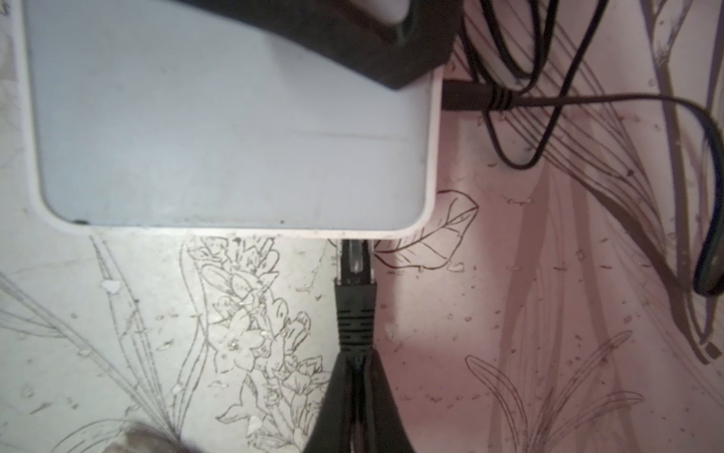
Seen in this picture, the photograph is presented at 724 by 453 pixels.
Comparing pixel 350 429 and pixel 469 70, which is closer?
pixel 350 429

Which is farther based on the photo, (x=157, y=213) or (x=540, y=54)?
(x=540, y=54)

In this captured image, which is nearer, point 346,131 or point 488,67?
point 346,131

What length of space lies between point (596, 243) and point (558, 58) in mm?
68

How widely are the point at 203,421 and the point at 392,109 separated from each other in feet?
0.40

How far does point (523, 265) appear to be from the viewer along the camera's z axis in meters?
0.10

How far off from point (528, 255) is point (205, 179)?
0.372ft

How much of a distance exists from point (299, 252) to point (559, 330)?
0.11 metres

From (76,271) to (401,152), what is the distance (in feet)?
0.37

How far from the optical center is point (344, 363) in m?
0.08

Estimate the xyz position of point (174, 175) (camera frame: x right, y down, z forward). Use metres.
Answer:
(-0.045, -0.010, 0.063)

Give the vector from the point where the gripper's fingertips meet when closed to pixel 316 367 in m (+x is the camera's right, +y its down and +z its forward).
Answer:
(-0.013, 0.002, 0.003)

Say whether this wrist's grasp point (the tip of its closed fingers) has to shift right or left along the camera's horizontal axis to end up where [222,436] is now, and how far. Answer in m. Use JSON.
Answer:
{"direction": "left", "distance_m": 0.049}

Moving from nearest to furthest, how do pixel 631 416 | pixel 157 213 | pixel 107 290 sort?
pixel 157 213 < pixel 107 290 < pixel 631 416

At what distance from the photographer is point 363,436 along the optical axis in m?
0.07

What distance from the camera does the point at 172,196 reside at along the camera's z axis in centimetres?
6.4

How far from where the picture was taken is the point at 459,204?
3.75 inches

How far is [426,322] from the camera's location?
99 mm

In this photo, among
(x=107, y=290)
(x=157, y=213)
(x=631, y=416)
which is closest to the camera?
(x=157, y=213)

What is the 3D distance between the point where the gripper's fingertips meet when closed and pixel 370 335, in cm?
2.2

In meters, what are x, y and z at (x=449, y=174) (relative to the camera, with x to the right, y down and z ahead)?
(0.035, -0.016, 0.094)

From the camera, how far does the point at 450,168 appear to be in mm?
94

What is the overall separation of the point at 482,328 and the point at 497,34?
10.1 centimetres

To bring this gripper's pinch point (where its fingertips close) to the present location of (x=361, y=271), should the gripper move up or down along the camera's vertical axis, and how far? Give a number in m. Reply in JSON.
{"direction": "up", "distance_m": 0.036}

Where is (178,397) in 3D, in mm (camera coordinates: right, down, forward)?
(-65, 61, 94)

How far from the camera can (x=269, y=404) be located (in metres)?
0.10

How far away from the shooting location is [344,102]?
2.60 inches
